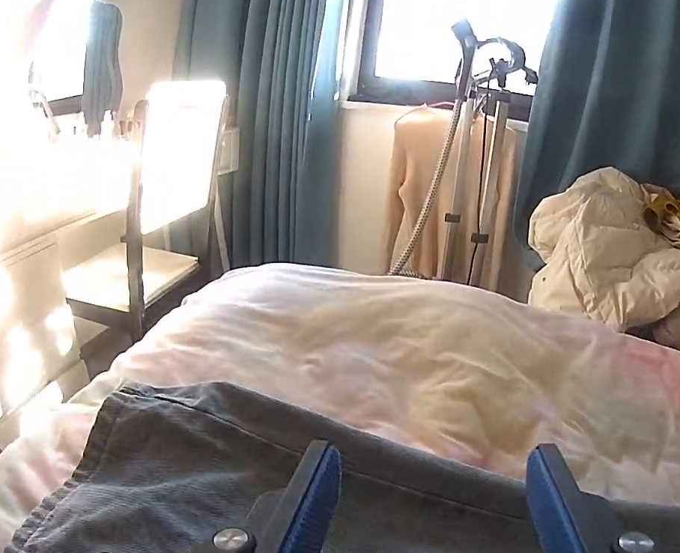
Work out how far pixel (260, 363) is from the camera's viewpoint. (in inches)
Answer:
16.8 in
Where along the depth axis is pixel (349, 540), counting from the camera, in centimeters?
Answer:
25.0 cm
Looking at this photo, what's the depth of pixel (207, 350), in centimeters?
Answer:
43.6 cm
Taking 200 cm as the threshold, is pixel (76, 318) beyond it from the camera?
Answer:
No
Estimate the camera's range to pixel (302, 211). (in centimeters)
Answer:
165.1 cm
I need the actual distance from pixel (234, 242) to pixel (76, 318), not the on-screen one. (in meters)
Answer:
0.776 m
